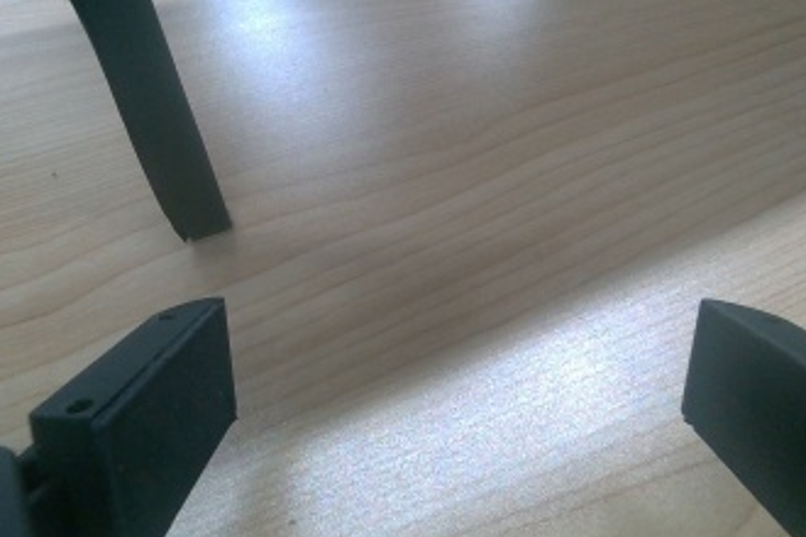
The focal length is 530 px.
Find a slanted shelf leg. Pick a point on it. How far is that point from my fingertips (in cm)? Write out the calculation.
Where the fingertips would meet: at (457, 323), depth ≈ 11.4 cm
Slanted shelf leg: at (162, 137), depth ≈ 12.0 cm
Ahead = object depth - fingertip depth = 12.0 - 11.4 = 0.6 cm
Right of the fingertips ≈ -6.7 cm
Down from the fingertips ≈ -4.2 cm
Straight-line distance = √(ahead² + right² + down²) = √(0.6² + (-6.7)² + (-4.2)²) = 7.9 cm
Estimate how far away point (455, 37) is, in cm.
22.1
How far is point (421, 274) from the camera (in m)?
0.14
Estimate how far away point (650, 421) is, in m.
0.12
